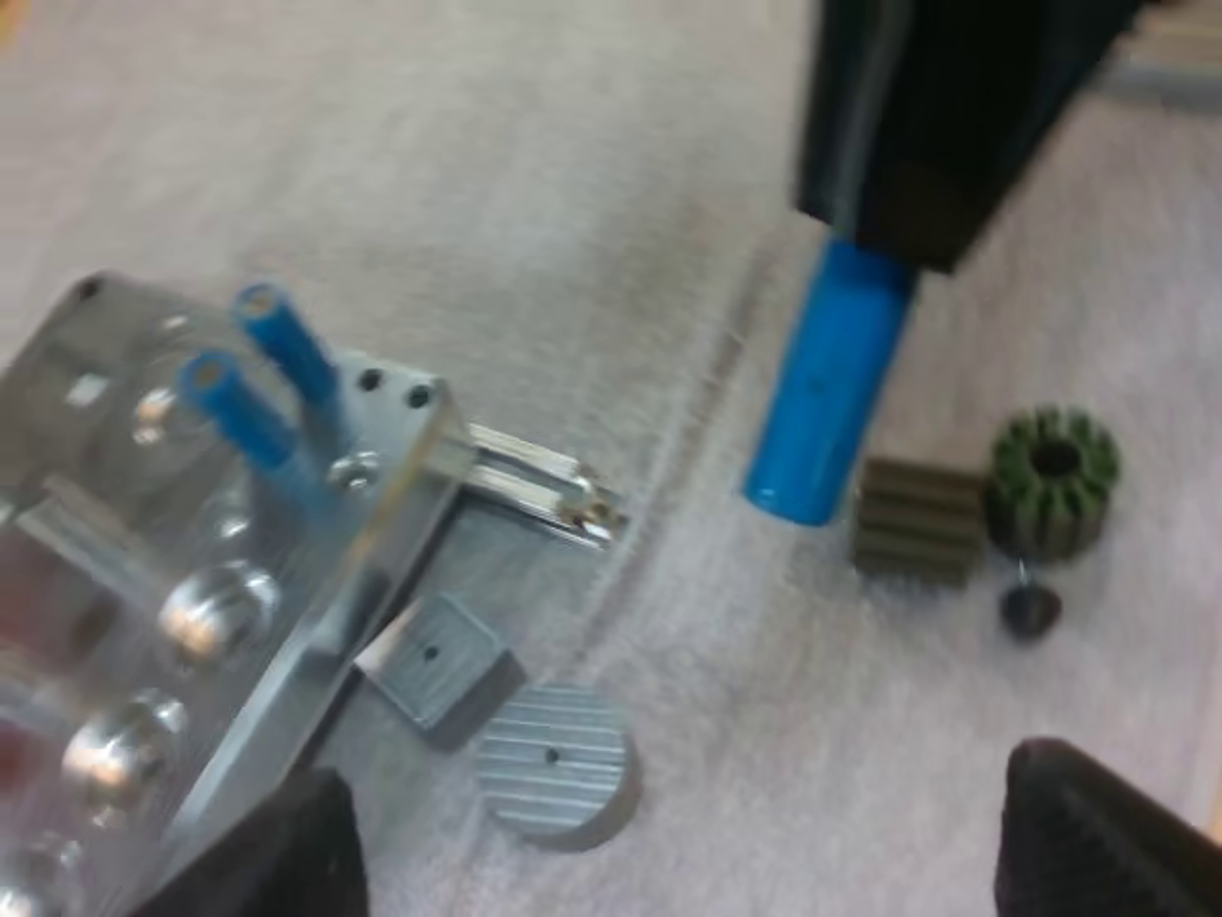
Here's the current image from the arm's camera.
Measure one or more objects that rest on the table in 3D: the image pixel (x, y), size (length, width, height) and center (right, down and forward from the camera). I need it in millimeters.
round grooved metal cylinder: [558, 765]; [50, 48, 30]; [-15, 105, 386] mm
green gear: [1054, 472]; [43, 38, 38]; [148, 12, 394] mm
ridged brown block: [923, 522]; [42, 36, 36]; [106, 25, 398] mm
metal block with holes: [436, 661]; [43, 40, 30]; [-57, 77, 413] mm

